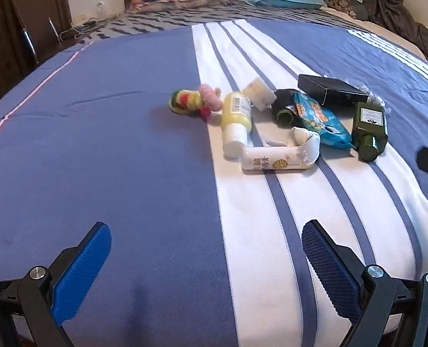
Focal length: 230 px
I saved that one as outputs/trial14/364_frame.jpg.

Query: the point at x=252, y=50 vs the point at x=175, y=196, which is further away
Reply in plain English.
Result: Comparing the point at x=175, y=196 and the point at x=252, y=50, the more distant object is the point at x=252, y=50.
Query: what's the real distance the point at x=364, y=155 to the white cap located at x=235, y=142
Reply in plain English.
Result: The estimated distance from the white cap located at x=235, y=142 to the point at x=364, y=155 is 12.9 centimeters.
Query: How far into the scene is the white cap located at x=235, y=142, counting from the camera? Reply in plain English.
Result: The white cap located at x=235, y=142 has a depth from the camera of 20.8 centimeters.
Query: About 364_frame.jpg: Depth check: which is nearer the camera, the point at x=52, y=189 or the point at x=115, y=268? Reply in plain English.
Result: Out of the point at x=52, y=189 and the point at x=115, y=268, closest to the camera is the point at x=115, y=268.
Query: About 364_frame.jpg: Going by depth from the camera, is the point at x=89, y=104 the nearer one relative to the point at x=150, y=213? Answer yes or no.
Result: no
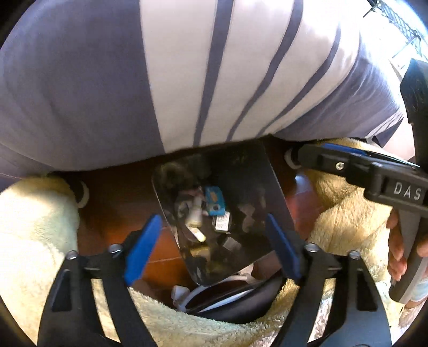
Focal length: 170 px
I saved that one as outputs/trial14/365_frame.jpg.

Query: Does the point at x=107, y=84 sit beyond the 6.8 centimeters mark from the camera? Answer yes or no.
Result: yes
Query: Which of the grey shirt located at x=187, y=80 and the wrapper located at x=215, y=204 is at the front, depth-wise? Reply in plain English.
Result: Between the grey shirt located at x=187, y=80 and the wrapper located at x=215, y=204, the lens is nearest to the grey shirt.
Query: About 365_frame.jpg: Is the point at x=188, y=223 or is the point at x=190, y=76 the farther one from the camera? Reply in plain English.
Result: Between the point at x=190, y=76 and the point at x=188, y=223, the one that lies farther from the camera is the point at x=188, y=223.
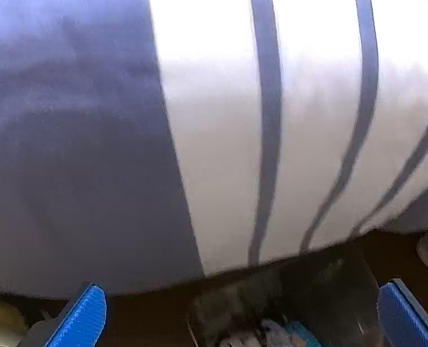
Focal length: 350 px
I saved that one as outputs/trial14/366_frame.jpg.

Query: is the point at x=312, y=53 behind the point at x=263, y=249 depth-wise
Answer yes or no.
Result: no
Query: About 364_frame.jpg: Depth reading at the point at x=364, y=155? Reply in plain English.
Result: The point at x=364, y=155 is at a depth of 19.4 centimeters.
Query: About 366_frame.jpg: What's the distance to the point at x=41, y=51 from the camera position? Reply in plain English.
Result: The camera depth at the point at x=41, y=51 is 13.0 centimeters.
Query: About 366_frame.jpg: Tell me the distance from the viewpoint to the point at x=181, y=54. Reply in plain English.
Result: Judging by eye, the point at x=181, y=54 is 14.1 centimeters from the camera.
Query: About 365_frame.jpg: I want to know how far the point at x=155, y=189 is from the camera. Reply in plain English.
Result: The depth of the point at x=155, y=189 is 22.7 centimeters.
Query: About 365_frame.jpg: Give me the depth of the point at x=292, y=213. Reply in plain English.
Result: Looking through the camera, the point at x=292, y=213 is about 53.5 centimeters away.
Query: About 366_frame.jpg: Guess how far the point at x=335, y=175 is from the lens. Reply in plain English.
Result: The depth of the point at x=335, y=175 is 21.2 centimeters.
